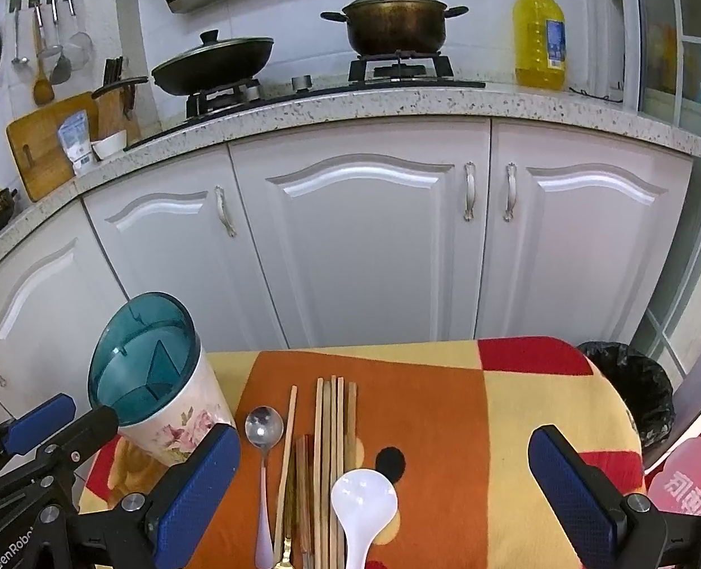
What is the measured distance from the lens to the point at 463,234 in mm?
597

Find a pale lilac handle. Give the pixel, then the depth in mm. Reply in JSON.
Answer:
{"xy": [264, 471], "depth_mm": 277}

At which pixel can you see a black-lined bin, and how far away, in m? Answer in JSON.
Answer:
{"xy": [634, 381], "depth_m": 0.549}

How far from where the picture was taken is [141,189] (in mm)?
620

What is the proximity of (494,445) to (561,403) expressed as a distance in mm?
88

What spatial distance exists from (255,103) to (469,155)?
0.394 metres

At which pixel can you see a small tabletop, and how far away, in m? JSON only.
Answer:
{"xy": [511, 460], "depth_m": 0.249}

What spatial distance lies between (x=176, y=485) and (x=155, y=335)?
0.883 ft

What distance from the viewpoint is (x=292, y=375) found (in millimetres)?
374

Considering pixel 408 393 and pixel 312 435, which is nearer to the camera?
pixel 312 435

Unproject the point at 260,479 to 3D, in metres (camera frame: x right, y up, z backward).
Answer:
(-0.086, -0.175, -0.272)

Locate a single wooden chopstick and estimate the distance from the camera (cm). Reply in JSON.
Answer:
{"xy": [280, 504], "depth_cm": 24.7}

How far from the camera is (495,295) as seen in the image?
66.1 cm

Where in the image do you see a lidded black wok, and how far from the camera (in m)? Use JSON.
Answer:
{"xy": [215, 64], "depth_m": 0.642}

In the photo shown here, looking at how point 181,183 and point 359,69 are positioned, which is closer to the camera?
point 181,183

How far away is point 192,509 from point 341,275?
627 mm

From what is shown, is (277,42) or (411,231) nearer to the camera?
(411,231)

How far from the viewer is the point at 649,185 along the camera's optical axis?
0.450m

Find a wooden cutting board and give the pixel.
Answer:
(46, 142)

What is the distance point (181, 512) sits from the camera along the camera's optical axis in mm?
65

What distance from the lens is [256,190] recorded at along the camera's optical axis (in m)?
0.606

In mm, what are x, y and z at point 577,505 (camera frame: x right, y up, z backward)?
(58, -55, -61)

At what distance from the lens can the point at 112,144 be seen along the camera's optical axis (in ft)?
2.536
